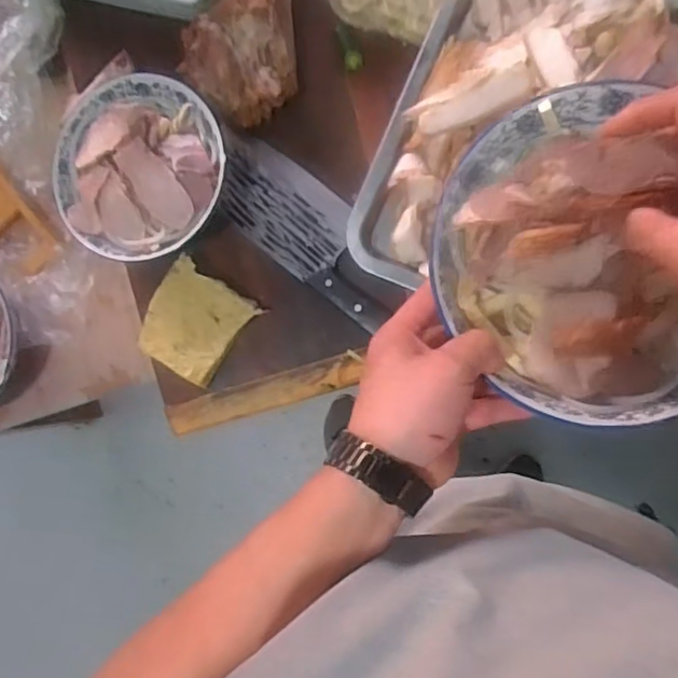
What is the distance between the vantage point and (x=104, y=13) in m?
0.753

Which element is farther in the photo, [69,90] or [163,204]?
[69,90]

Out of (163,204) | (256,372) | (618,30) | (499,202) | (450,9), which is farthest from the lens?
(256,372)

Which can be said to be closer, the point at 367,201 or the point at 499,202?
the point at 499,202

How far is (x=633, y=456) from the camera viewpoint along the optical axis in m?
1.425

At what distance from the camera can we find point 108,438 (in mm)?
1691

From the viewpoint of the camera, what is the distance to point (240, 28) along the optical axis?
686mm

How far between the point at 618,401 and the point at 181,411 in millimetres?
489

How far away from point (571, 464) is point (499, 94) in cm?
113.0

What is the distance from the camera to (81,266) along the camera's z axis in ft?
2.469

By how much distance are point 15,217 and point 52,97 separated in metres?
0.154

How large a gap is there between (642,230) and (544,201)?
56 millimetres

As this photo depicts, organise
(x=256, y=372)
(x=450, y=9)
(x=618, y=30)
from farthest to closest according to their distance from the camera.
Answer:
(x=256, y=372) > (x=450, y=9) > (x=618, y=30)

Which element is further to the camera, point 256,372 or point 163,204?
point 256,372

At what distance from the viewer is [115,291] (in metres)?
0.783

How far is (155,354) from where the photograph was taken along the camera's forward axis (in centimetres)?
71.5

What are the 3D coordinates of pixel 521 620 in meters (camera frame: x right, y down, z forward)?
(0.087, 0.135, 0.303)

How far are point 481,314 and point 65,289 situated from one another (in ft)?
1.766

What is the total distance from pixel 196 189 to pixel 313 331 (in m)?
0.188

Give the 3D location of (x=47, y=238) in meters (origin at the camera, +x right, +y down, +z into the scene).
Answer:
(-0.355, -0.121, 0.788)

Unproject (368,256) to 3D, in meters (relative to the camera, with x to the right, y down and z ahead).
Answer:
(0.024, -0.069, 0.561)

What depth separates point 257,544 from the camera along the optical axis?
35.4cm

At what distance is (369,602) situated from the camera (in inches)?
12.34
